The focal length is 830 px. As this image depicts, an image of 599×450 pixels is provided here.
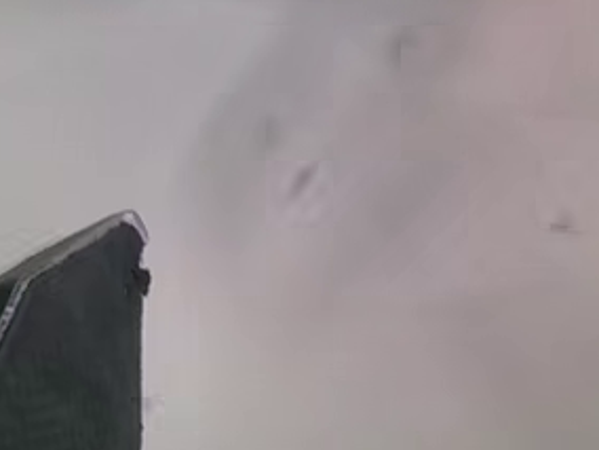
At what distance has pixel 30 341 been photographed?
8.1 cm

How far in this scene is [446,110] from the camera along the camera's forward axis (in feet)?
0.442

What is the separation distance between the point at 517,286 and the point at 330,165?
3.6 centimetres

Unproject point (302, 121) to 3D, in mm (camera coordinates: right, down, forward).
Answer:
(1, -18, 140)

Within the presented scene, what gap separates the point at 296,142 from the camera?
0.458ft

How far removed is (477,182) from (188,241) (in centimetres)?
4.8

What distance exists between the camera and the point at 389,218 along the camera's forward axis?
0.441 feet

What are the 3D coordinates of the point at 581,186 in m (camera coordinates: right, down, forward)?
(0.044, -0.006, 0.127)

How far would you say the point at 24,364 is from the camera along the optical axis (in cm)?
7.9

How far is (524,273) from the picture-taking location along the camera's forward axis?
128 millimetres

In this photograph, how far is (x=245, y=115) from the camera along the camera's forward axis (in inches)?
5.58

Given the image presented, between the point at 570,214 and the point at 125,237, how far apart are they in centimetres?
6.7

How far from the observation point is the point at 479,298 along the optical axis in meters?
0.129

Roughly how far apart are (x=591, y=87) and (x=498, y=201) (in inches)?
0.92

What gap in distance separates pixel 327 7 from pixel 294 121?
21mm

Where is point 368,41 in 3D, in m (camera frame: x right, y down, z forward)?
(0.012, -0.032, 0.139)

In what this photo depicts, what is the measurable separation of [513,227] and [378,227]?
21 millimetres

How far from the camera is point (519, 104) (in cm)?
13.2
